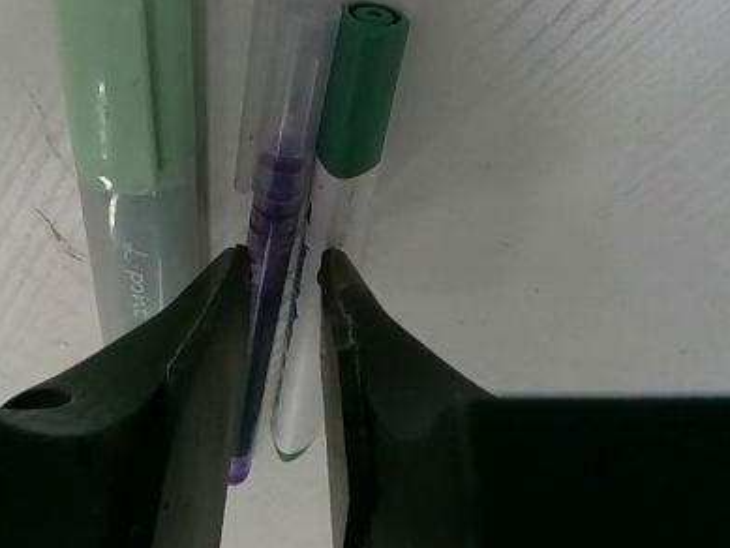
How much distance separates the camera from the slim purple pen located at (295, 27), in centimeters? About 12.8 cm
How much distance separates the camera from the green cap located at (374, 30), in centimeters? About 12.3 cm
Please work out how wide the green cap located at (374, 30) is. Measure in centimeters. About 1.2 cm
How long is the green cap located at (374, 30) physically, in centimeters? About 3.3 cm
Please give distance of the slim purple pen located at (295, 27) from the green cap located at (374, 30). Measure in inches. About 0.6 in
